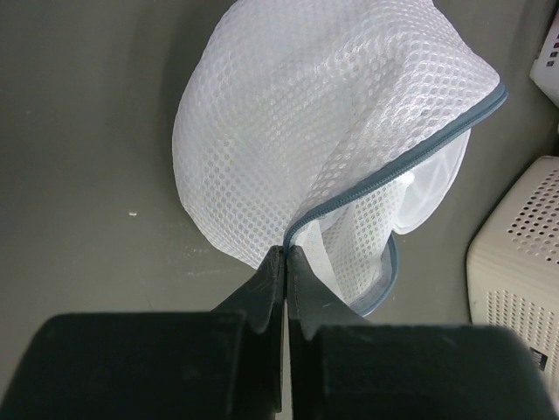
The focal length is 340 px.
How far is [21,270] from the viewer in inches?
6.37

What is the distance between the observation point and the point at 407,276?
0.39 metres

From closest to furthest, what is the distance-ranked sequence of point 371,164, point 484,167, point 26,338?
1. point 371,164
2. point 26,338
3. point 484,167

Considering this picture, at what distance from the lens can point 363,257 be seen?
0.17 metres

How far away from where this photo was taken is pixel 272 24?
0.14 m

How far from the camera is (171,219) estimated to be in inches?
7.84

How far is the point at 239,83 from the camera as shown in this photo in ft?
0.46

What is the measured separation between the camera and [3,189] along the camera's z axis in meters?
0.15

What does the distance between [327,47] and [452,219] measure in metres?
0.35

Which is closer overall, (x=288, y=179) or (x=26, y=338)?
(x=288, y=179)

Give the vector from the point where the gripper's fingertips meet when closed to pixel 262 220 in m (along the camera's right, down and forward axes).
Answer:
(-0.010, -0.015, 0.000)

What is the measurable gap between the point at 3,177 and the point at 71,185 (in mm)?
25

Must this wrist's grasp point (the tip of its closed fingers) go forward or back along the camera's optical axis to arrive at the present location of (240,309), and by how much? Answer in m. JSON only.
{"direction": "back", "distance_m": 0.068}

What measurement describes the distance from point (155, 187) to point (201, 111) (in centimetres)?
6.2

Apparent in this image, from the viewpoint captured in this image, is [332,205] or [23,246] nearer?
[332,205]

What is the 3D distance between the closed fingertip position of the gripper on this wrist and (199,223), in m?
0.05

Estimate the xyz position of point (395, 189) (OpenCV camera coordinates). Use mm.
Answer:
(52, -10, 161)

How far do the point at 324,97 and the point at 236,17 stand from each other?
0.175ft

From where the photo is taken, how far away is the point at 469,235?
0.46 m

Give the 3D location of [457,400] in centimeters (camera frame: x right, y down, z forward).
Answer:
(1.5, 1.6, 2.9)

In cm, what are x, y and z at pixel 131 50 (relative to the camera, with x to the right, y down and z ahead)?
(-7.3, -7.6, 16.1)

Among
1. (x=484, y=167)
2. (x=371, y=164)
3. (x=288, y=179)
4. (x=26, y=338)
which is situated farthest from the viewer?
(x=484, y=167)

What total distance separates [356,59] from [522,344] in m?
0.11

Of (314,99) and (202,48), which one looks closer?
(314,99)

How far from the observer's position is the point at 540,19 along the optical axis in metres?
0.39

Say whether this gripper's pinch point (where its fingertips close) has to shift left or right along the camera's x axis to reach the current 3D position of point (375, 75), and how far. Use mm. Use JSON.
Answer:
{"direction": "right", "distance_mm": 31}

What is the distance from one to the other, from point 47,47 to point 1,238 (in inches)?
3.42
